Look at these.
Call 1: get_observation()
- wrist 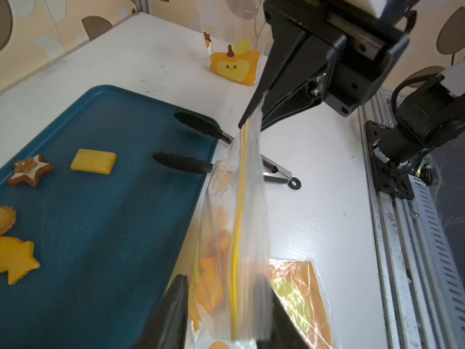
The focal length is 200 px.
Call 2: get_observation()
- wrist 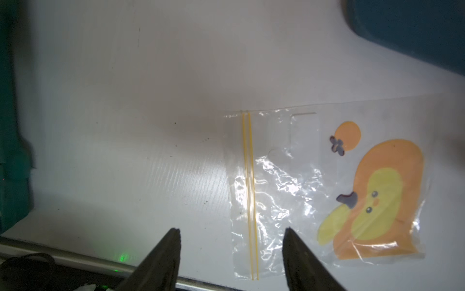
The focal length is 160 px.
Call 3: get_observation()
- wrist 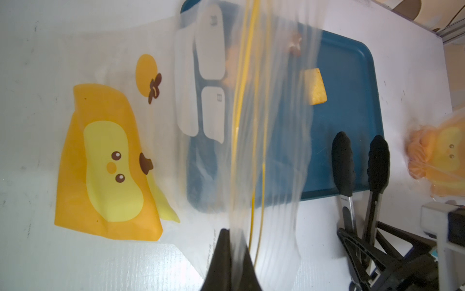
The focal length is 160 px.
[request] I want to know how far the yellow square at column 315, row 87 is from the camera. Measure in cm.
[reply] 26.8 cm
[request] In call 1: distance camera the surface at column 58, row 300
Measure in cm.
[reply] 19.9 cm
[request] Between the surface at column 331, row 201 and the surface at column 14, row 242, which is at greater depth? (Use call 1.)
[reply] The surface at column 331, row 201
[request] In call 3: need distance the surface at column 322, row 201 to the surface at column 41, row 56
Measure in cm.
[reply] 39.5 cm
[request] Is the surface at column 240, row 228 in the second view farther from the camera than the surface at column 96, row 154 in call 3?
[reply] Yes
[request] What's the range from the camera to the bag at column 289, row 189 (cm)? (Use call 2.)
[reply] 17.4 cm
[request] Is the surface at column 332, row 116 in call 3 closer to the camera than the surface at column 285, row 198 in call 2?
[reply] No
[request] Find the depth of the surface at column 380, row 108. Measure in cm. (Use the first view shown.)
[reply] 55.1 cm
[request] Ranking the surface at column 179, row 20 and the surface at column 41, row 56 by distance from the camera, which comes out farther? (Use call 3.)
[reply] The surface at column 179, row 20
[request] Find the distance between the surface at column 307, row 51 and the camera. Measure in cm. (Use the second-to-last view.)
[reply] 14.9 cm
